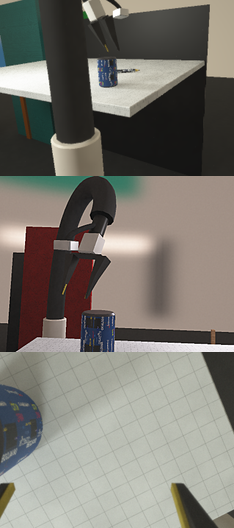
How far into the scene is the spot at pixel (x=121, y=441), counting from the camera? No need to be exact. Tell me briefly. The camera is 249 millimetres from the spot at pixel (x=121, y=441).
Is the spot at pixel (x=148, y=490) more distant from the camera than 200 millimetres? Reply YES or NO. YES
Could you estimate how far the spot at pixel (x=178, y=479) is from the camera? No need to be exact. Tell me briefly. About 259 millimetres.
Give me the direct distance from the spot at pixel (x=192, y=394) to the spot at pixel (x=231, y=413). No need to be exact. Tell me briefly. 1024 millimetres
please estimate depth for the spot at pixel (x=231, y=413)
No need to be exact. Tell me briefly. It's about 1161 millimetres away.
Does the spot at pixel (x=192, y=394) fall at a range of less than 570 millimetres from the camera? Reply YES or NO. YES
Calculate the distance from the spot at pixel (x=121, y=441) to the spot at pixel (x=178, y=479). No need to be exact. Tell me briefly. 73 millimetres
